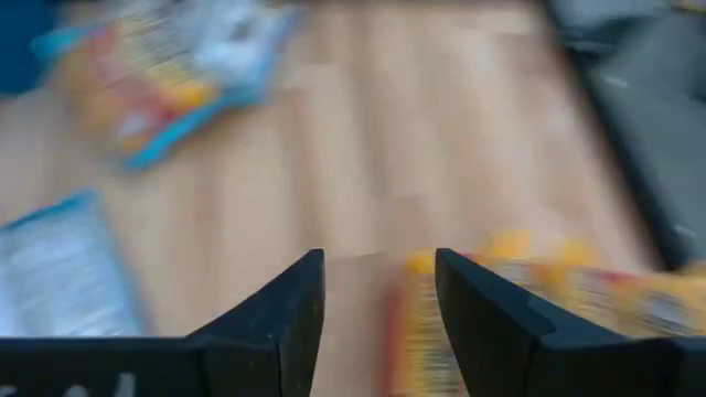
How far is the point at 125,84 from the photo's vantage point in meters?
0.281

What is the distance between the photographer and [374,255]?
0.301 m

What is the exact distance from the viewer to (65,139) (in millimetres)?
311

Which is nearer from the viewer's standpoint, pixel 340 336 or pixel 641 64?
pixel 340 336

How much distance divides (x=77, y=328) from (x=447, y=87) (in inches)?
15.00

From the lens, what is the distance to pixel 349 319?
27.8 cm

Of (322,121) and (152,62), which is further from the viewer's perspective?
(322,121)

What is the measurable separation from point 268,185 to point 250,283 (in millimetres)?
86

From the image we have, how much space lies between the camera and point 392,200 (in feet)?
1.060

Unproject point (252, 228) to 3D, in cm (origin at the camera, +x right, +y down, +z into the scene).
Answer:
(-8.2, 2.3, 29.8)

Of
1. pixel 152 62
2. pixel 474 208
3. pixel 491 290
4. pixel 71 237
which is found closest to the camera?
pixel 491 290

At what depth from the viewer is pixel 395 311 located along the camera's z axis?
11.19 inches

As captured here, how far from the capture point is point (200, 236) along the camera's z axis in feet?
0.955

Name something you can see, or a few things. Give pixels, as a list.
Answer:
- yellow-orange pkt [563, 289]

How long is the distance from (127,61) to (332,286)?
0.244 metres

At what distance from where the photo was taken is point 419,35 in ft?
1.346

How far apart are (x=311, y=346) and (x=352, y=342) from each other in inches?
7.93

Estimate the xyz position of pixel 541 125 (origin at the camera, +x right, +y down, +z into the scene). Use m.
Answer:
(0.203, -0.081, 0.378)
